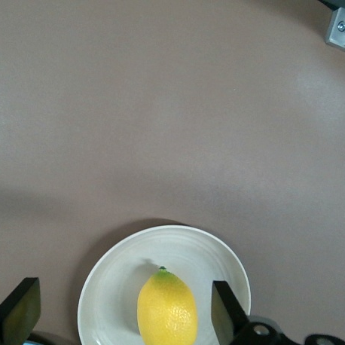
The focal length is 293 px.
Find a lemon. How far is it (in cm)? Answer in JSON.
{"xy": [166, 313], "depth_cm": 27.8}
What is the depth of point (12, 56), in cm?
29.3
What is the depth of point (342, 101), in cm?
36.1
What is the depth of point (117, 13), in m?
0.306
